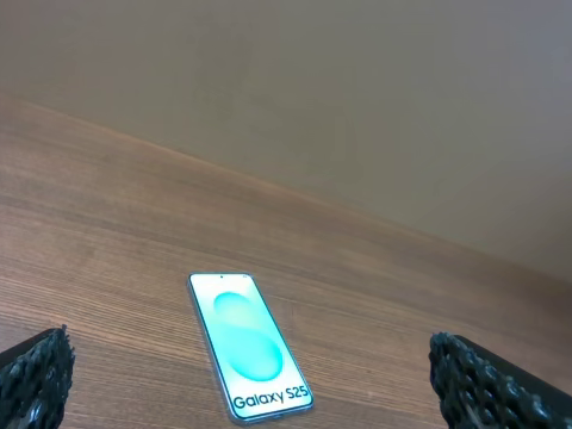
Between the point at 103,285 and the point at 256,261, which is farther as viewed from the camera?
the point at 256,261

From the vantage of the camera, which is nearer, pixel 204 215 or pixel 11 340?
pixel 11 340

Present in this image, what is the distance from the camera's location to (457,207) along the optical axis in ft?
2.287

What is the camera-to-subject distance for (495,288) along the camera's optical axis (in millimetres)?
640

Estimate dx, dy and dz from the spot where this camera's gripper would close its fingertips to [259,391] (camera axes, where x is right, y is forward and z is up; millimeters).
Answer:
(-13, 191, -98)

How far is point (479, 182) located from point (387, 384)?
0.445 meters

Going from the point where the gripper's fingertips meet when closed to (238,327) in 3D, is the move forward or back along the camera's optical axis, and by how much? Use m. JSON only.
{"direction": "forward", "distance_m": 0.236}

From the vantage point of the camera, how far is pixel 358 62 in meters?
0.552

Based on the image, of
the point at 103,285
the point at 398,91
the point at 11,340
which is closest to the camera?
the point at 11,340

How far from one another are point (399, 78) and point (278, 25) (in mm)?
190

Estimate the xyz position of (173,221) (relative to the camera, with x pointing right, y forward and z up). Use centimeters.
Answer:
(-12.9, 43.4, -0.7)

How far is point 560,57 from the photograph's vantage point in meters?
0.577

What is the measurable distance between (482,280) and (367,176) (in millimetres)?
249

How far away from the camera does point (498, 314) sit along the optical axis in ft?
1.865

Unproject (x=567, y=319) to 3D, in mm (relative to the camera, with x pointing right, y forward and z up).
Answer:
(455, 653, -171)

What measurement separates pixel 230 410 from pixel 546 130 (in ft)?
2.097

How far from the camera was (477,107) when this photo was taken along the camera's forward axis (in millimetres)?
604

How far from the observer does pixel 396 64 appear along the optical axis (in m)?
0.559

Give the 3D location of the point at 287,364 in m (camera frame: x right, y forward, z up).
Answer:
(0.001, 0.318, -0.123)

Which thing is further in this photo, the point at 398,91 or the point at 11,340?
the point at 398,91

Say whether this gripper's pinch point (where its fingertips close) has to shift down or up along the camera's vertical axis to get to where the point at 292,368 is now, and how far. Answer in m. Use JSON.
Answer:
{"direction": "down", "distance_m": 0.092}

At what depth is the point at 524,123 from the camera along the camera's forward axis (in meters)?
0.625

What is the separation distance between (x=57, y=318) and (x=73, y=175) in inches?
8.31

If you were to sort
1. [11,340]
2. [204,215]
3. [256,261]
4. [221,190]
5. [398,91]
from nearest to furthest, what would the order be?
[11,340]
[256,261]
[204,215]
[221,190]
[398,91]

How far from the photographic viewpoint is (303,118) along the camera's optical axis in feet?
1.920

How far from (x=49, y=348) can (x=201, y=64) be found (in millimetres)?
513

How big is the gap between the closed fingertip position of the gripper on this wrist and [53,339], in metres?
0.047
